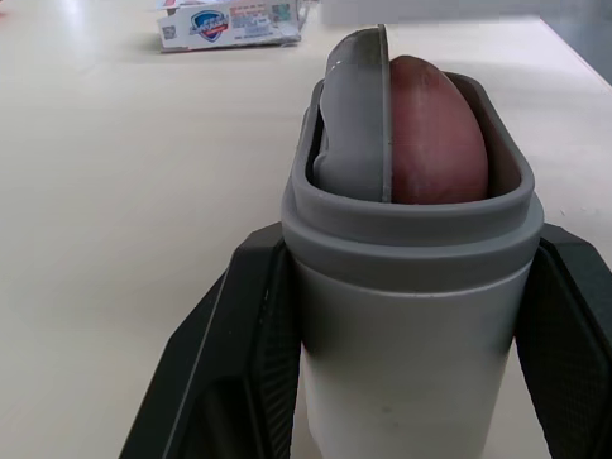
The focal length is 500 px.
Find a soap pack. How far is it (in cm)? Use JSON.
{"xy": [229, 15], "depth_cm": 38.9}
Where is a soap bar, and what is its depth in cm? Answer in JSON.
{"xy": [440, 135], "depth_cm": 7.8}
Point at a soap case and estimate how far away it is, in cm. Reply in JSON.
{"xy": [402, 372], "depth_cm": 7.9}
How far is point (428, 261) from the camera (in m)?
0.07
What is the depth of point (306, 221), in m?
0.07
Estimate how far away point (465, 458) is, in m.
0.09
